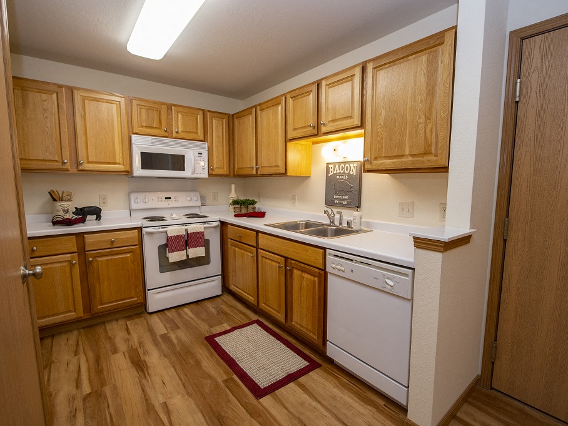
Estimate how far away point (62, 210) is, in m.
2.609
